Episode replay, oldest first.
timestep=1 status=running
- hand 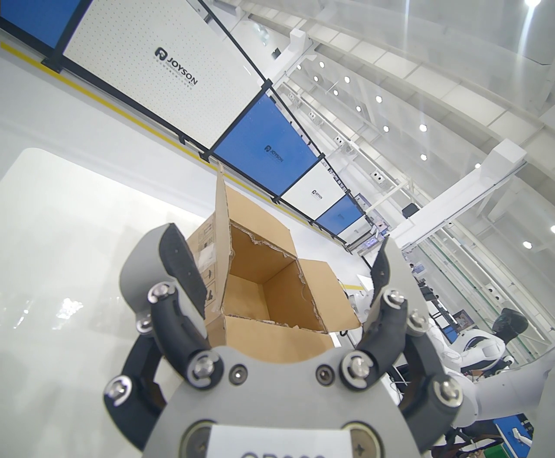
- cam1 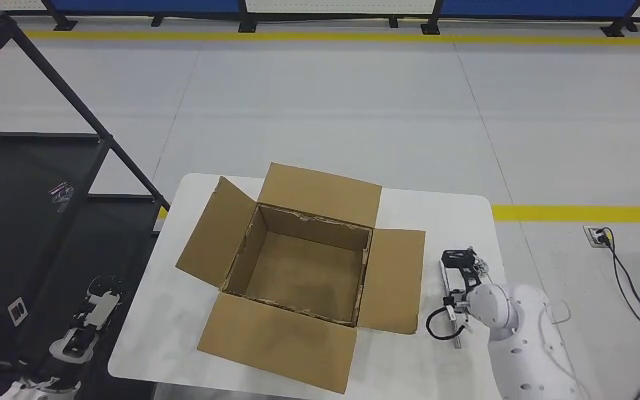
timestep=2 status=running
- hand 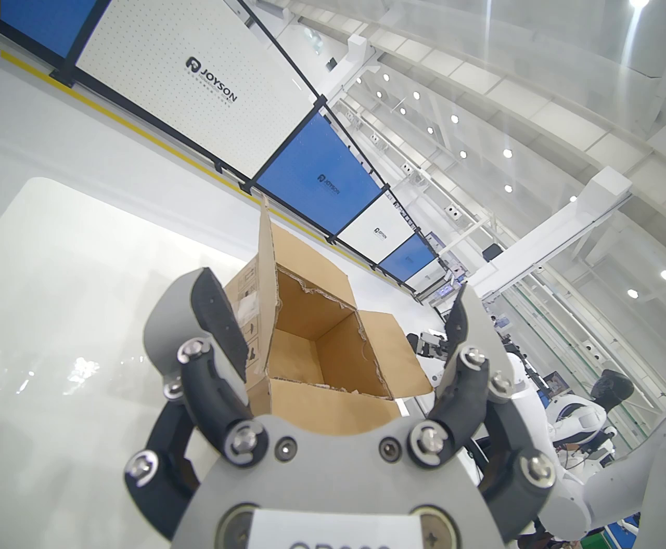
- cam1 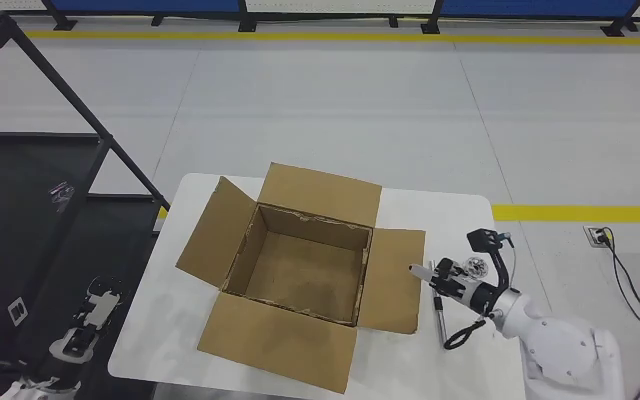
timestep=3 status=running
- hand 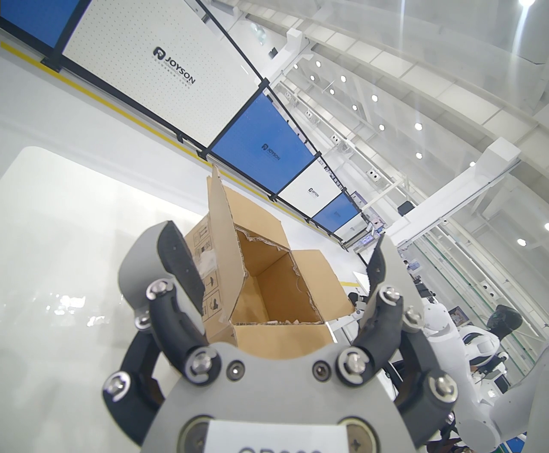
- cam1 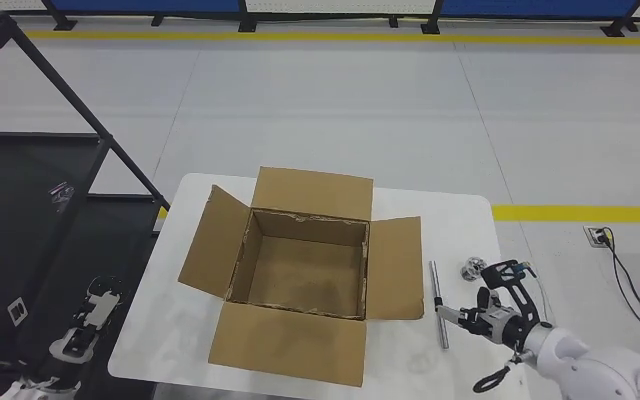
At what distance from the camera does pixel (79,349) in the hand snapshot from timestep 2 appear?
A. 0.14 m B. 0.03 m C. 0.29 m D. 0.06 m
C. 0.29 m
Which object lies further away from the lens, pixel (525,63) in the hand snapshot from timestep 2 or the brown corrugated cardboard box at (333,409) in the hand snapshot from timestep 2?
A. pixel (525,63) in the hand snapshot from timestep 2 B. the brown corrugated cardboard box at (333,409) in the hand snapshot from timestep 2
A. pixel (525,63) in the hand snapshot from timestep 2
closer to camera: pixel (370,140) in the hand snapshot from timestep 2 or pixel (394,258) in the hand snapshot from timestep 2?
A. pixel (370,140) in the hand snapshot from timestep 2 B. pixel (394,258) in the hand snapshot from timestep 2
B. pixel (394,258) in the hand snapshot from timestep 2
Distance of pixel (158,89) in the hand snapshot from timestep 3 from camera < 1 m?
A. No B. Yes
A. No
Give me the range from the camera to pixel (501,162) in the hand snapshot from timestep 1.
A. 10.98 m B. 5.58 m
B. 5.58 m
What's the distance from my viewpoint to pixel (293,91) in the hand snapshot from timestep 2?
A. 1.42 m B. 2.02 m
B. 2.02 m
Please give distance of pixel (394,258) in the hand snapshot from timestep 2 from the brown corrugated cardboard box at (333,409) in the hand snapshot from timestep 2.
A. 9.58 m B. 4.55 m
B. 4.55 m
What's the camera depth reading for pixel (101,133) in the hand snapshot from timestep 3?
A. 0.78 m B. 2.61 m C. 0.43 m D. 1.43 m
D. 1.43 m
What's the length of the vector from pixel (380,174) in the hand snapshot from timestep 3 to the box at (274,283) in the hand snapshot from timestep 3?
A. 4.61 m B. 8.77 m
B. 8.77 m
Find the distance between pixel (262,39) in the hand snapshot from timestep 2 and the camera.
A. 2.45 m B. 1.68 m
B. 1.68 m
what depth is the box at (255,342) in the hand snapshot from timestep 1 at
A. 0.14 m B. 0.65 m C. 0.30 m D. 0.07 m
C. 0.30 m
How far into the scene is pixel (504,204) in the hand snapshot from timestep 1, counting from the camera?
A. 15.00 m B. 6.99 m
B. 6.99 m
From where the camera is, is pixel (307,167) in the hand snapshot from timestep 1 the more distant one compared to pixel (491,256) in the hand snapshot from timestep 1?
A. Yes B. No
B. No
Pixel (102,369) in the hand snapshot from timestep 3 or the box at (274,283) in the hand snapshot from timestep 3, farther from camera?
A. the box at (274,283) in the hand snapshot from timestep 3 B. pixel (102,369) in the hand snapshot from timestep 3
A. the box at (274,283) in the hand snapshot from timestep 3
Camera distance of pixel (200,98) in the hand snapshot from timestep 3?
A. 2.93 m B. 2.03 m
B. 2.03 m
